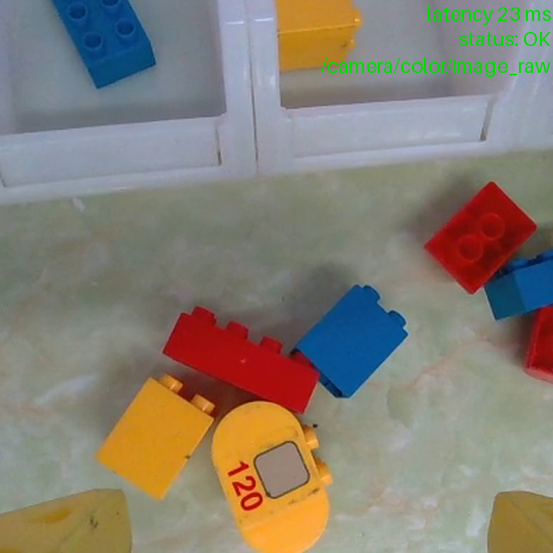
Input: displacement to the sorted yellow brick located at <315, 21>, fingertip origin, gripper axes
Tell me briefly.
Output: Move the gripper 0.0 cm to the right, 6.7 cm up and 21.6 cm forward.
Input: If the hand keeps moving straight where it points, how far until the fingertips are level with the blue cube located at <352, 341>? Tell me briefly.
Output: 13.0 cm or so.
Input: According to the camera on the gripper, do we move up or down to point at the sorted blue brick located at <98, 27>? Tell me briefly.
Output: Should be up.
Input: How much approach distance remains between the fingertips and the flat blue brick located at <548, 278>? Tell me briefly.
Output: Around 15.8 cm forward.
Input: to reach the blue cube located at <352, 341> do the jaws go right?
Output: Yes
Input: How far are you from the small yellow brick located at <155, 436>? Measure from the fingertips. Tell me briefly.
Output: About 14.0 cm straight-line.
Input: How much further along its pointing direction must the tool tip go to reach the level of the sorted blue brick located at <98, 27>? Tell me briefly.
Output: Roughly 21.4 cm.
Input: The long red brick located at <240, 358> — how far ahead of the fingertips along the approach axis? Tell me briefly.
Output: 12.1 cm.
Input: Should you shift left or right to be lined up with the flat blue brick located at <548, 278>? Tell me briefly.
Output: Going by the photo, right.
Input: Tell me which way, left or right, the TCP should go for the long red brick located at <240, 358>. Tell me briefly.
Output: My answer: left.
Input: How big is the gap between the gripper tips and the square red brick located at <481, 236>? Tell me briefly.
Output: 19.7 cm, roughly.
